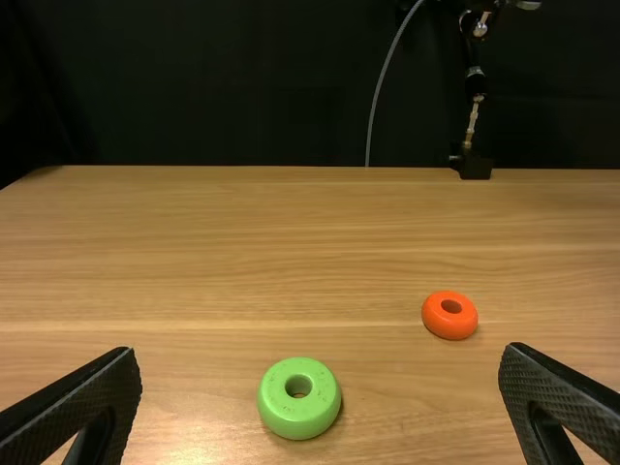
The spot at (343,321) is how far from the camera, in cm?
31.3cm.
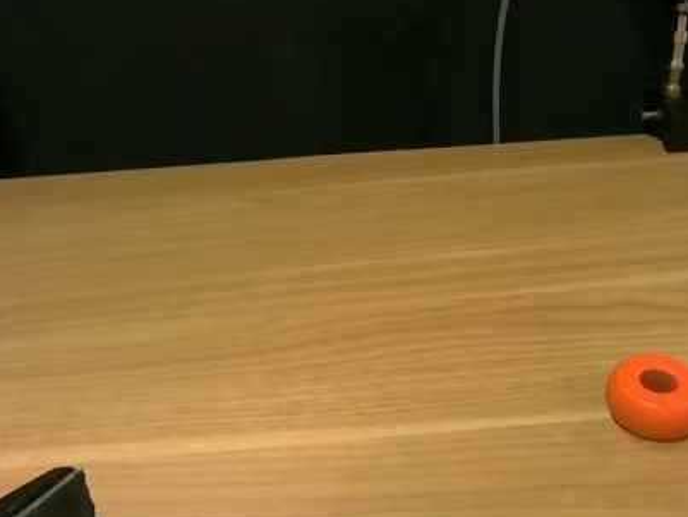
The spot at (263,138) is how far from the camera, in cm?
70.9cm.
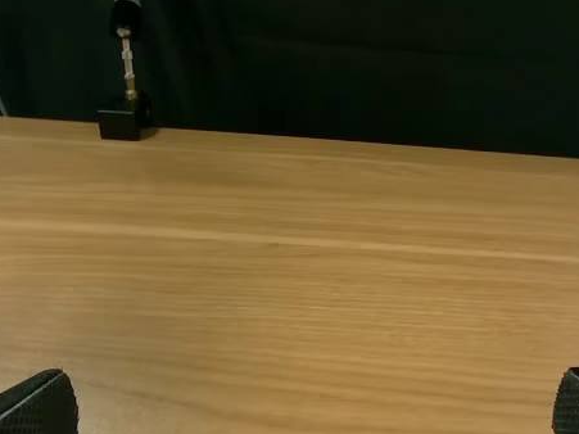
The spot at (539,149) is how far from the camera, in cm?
71.5cm.
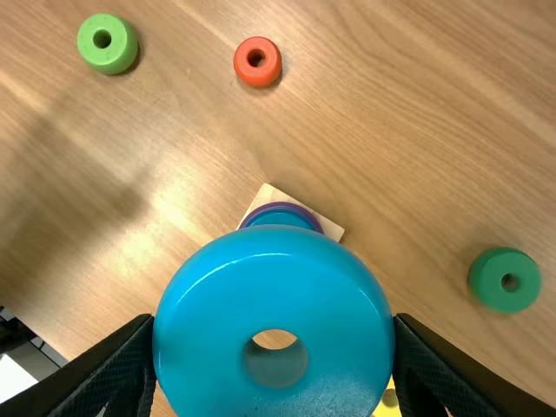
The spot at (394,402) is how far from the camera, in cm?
29.8cm.
